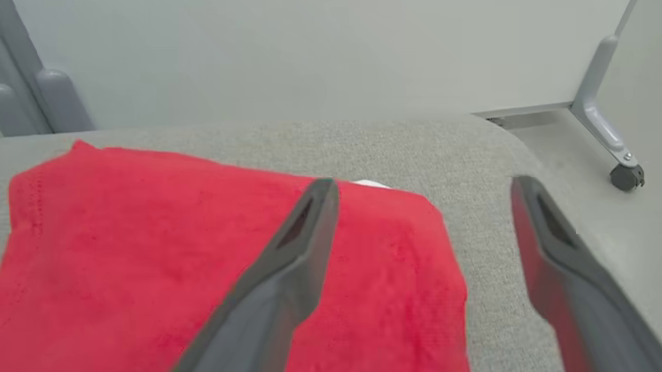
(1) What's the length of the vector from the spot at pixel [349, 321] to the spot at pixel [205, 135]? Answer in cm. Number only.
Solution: 18.0
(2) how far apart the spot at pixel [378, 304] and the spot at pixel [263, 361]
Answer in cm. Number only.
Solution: 15.1
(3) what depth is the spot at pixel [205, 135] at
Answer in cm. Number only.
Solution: 32.4
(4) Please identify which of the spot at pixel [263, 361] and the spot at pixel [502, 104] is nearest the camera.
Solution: spot at pixel [263, 361]
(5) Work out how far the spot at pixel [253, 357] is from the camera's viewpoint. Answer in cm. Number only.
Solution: 6.7
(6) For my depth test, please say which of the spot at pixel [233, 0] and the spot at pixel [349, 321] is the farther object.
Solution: spot at pixel [233, 0]
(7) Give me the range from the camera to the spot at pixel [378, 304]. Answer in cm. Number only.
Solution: 21.2
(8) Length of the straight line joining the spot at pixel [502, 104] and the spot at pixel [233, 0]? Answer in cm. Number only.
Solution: 52.8
